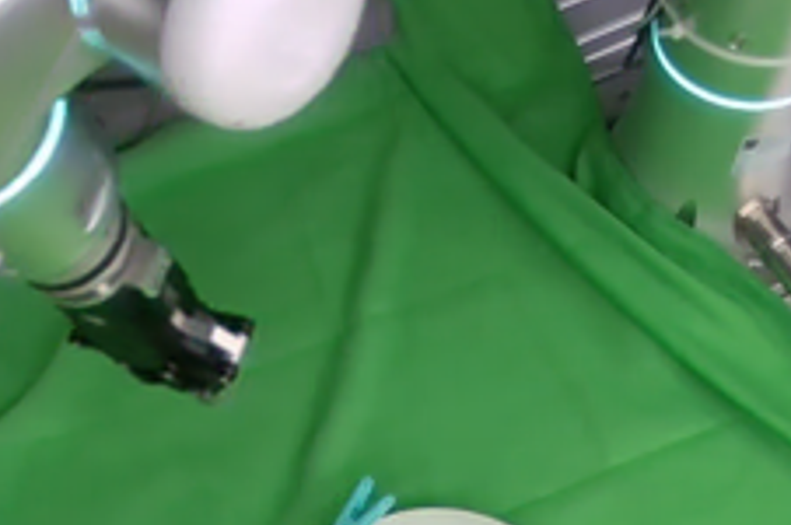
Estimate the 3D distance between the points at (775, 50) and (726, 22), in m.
0.038
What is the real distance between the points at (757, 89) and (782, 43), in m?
0.043
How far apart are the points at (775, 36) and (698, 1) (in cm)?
5.4
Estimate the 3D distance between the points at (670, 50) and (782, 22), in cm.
8.9
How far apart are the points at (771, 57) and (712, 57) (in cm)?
3.8
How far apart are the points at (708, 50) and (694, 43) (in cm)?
1.1
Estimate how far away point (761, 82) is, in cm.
106.1
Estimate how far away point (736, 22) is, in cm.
102.2
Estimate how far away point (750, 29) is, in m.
1.023
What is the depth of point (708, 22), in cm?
103.6
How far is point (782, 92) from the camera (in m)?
1.076
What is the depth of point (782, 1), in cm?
99.8
